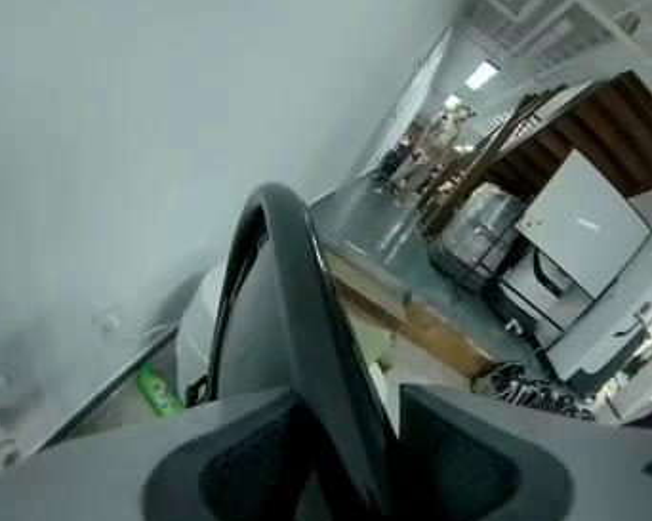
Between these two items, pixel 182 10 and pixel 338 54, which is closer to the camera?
pixel 182 10

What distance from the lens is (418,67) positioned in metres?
2.316

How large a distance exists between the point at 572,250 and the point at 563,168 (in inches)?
29.99

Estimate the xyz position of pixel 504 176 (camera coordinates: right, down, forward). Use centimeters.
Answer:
(222.3, -104.6, 311.5)

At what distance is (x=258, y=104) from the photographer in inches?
26.48

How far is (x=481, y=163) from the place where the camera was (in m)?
3.353

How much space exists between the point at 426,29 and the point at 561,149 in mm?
1926

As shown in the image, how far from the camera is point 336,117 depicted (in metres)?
1.324

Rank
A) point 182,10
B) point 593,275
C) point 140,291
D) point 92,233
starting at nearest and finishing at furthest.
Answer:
point 182,10 → point 92,233 → point 140,291 → point 593,275

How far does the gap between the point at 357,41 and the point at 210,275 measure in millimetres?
953

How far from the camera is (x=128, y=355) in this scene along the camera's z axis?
853 mm

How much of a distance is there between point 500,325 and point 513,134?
7.976 ft

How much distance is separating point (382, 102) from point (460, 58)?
251.0 cm

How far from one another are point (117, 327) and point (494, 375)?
86.74 inches

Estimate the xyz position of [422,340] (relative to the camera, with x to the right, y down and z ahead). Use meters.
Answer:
(0.714, 0.610, 2.055)

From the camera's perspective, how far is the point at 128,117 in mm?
371

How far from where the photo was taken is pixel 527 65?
236.4cm

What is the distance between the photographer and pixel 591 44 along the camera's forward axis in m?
1.408

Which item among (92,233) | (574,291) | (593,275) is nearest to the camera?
(92,233)

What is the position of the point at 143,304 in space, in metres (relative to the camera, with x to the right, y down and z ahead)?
(-0.528, 0.130, 0.774)

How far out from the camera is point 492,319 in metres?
2.551

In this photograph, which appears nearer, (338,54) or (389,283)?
(338,54)

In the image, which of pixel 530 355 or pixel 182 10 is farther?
pixel 530 355
